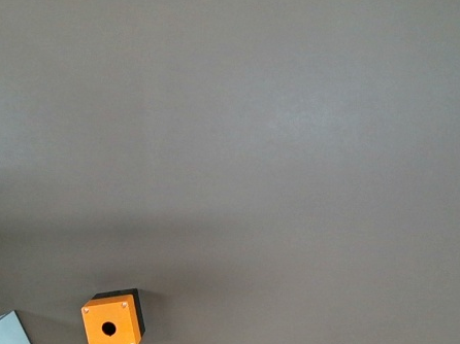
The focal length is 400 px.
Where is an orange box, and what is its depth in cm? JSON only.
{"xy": [112, 320], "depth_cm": 59.5}
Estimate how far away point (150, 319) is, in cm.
65.9
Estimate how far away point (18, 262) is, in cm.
64.9
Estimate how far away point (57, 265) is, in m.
0.649
